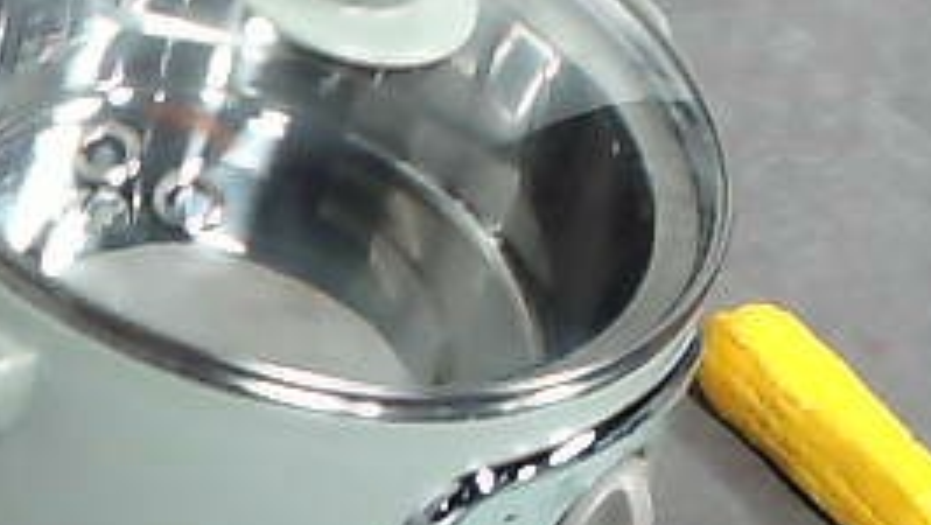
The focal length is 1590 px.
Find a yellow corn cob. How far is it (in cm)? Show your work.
Position in the image: (778, 379)
Opposite edges: (814, 498), (892, 413)
Apparent size = sqrt((892 - 814)**2 + (498 - 413)**2) = 115 px
Real size ~ 4.0 cm
Depth = focal length * real size / apparent size = 1590 * 4.0 / 115 = 55.3 cm
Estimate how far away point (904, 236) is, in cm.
70.6
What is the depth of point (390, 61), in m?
0.388
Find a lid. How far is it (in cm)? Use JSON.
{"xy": [264, 176], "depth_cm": 52.6}
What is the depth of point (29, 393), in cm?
35.0
